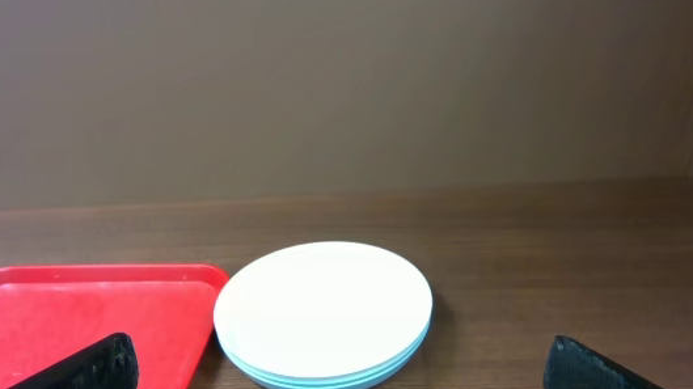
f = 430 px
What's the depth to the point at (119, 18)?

20.9 inches.

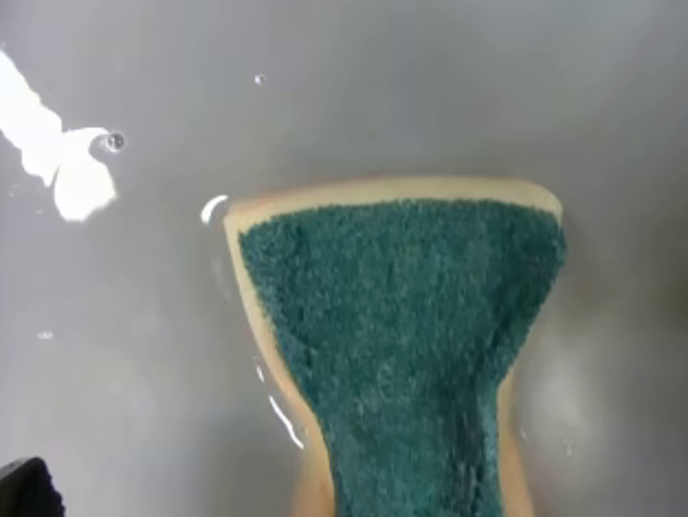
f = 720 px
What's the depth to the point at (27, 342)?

5.4 inches.

